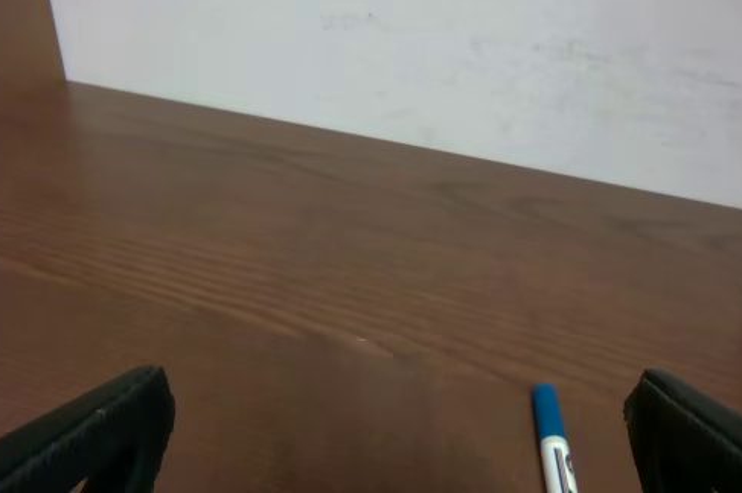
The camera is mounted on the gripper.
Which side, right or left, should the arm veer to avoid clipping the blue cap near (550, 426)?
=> Left.
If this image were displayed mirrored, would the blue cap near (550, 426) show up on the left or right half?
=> Left.
